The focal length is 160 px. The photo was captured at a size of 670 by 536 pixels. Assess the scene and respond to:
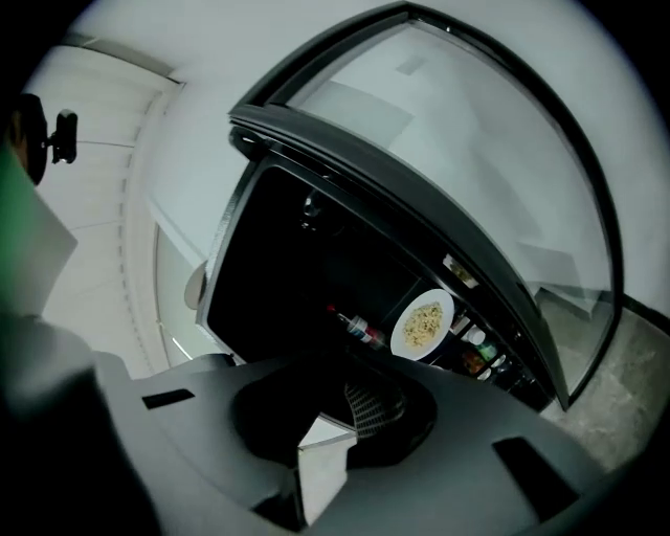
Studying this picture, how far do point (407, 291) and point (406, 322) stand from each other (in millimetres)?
185

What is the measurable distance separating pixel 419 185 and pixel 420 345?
0.24 meters

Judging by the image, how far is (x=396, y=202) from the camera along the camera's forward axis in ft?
0.32

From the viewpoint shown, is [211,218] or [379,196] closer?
[379,196]

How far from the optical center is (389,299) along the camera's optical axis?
0.48 m

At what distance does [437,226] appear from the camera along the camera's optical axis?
94 millimetres

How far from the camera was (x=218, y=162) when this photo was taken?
0.55 meters

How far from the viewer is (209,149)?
21.39 inches

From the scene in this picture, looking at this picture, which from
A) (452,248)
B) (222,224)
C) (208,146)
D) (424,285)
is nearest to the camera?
(452,248)

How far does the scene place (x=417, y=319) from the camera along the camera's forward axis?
27.2cm

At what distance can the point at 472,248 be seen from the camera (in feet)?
0.30

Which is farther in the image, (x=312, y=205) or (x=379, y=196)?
(x=312, y=205)

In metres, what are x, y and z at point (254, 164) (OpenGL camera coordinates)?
(-0.107, 0.138, -0.173)

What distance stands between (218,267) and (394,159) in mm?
268

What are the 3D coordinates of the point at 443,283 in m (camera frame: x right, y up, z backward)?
(0.123, -0.016, -0.161)

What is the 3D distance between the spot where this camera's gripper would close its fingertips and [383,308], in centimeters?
42.7

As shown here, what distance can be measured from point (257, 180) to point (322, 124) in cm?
12.2

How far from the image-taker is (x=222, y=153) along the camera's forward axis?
53.5cm

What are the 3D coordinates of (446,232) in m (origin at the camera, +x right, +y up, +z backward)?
(0.075, 0.025, -0.094)

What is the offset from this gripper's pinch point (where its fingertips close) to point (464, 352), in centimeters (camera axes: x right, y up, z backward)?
(45.5, -23.5, -31.9)

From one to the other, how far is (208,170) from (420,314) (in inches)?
39.82

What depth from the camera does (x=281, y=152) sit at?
0.529 feet

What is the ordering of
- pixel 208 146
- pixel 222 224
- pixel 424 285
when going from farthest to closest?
1. pixel 208 146
2. pixel 424 285
3. pixel 222 224

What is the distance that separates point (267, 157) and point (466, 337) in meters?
0.55

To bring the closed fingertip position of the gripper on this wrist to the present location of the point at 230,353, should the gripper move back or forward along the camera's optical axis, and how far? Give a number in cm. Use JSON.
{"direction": "forward", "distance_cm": 14.9}

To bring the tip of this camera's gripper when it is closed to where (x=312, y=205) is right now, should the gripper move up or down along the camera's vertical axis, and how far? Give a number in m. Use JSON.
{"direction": "up", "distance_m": 0.140}

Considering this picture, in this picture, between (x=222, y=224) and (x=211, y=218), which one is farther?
(x=211, y=218)
